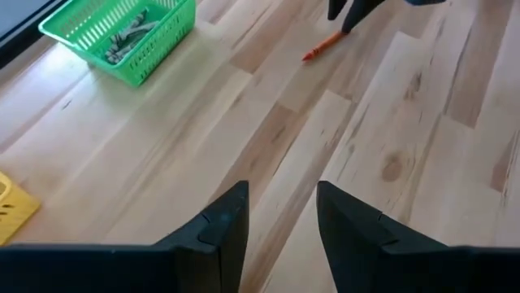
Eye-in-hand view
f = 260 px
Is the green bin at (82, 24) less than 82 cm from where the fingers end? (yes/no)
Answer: Yes.
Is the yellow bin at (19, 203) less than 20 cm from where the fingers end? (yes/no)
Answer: No.
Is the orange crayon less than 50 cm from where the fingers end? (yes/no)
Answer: Yes.
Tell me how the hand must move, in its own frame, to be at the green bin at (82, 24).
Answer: 22.9 cm to the left; 8.9 cm up; 25.2 cm forward.
